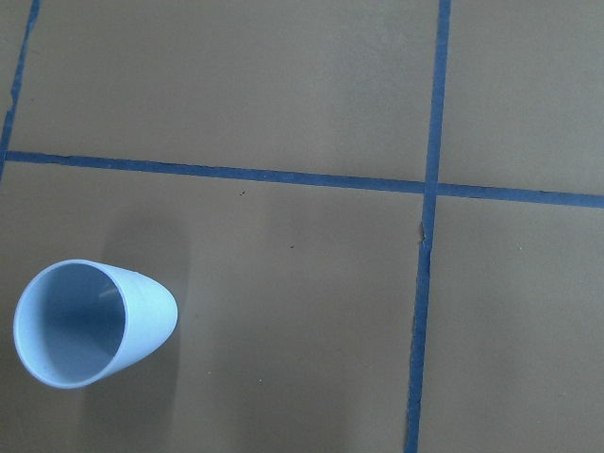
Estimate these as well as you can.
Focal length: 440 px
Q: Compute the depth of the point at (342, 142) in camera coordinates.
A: around 37.7 cm
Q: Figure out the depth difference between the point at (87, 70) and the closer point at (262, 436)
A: around 7.2 cm
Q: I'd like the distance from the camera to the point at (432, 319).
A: around 34.5 cm
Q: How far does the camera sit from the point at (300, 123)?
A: around 38.4 cm
